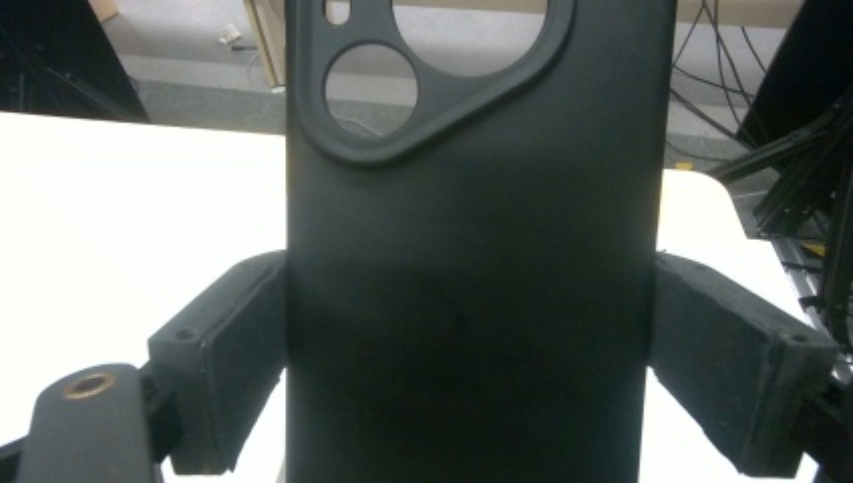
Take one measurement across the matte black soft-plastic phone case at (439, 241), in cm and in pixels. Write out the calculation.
Real size ≈ 6.7 cm
Edge pixels: (288, 241), (654, 241)
Size in the image = 654 - 288 = 366 px
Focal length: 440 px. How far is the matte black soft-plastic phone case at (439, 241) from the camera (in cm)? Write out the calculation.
Depth = focal length × real size / size in the image = 440 × 6.7 / 366 = 8.1 cm
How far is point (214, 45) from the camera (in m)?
1.991
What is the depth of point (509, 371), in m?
0.081
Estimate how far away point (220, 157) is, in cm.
40.3
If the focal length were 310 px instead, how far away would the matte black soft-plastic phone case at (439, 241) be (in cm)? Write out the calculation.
Depth = focal length × real size / size in the image = 310 × 6.7 / 366 = 5.7 cm
